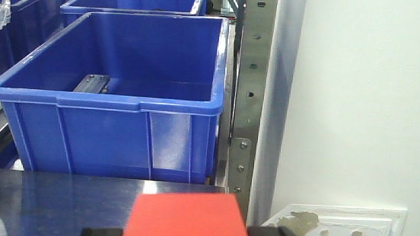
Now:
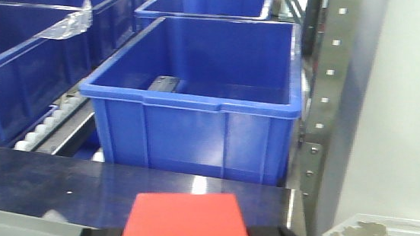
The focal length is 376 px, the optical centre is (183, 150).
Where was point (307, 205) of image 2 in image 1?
[240, 199]
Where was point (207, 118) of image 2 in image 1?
[127, 118]
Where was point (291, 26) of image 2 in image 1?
[220, 21]
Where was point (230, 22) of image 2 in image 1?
[158, 17]
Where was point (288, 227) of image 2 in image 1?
hidden
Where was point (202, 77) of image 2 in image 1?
[135, 74]
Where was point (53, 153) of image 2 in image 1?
out of view
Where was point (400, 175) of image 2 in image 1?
[328, 164]
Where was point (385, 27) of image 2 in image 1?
[304, 21]
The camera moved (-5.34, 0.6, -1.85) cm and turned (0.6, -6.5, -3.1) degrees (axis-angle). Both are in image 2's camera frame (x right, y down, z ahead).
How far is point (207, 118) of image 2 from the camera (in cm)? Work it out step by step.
Same point in image 1: (127, 118)
Lens distortion: small
With the camera's turn undone = (127, 118) rotated by (-0.6, 6.5, 3.1) degrees = (172, 120)
Parallax in x = 172 − 207 = -35 px
Pixels from centre = 172 − 183 = -11 px
Depth = (focal length × move right − pixels from centre × move ahead) ÷ parallax = (376 × (-5.34) − (-11) × (-1.85)) ÷ (-35) = (-2007.84 − 20.35) ÷ (-35) = -2028.19 ÷ (-35) = 57.9 cm
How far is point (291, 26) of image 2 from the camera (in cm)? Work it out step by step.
Same point in image 1: (220, 21)
Lens distortion: small
With the camera's turn undone = (220, 21) rotated by (-0.6, 6.5, 3.1) degrees = (271, 26)
Parallax in x = 271 − 291 = -20 px
Pixels from centre = 271 − 183 = 88 px
Depth = (focal length × move right − pixels from centre × move ahead) ÷ parallax = (376 × (-5.34) − 88 × (-1.85)) ÷ (-20) = (-2007.84 − (-162.8)) ÷ (-20) = -1845.04 ÷ (-20) = 92.3 cm
